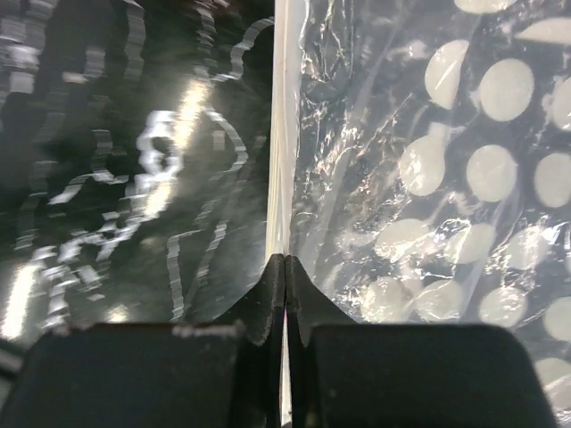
<question>How far is point (334, 120) to point (262, 122) (centimetres)?</question>
<answer>4.1 cm.</answer>
<question>Guess how far point (228, 203) is from the lens. Give it in centimetres.</question>
<answer>21.6 cm.</answer>
<question>Work out how far point (262, 122) is from the camera's viewpoint. Give it in centimetres.</question>
<answer>20.1 cm.</answer>
<question>Please verify whether the lens is less than 15 cm from point (8, 228).</question>
<answer>No.</answer>
<question>Is point (525, 267) set back farther from the camera than point (423, 27)?</question>
<answer>Yes.</answer>
<question>Distance between point (423, 27) and point (525, 267) please
Give it in centimetres.</question>
<answer>15.1 cm.</answer>
<question>Range to point (334, 120) (centimetres)?</question>
<answer>19.5 cm.</answer>
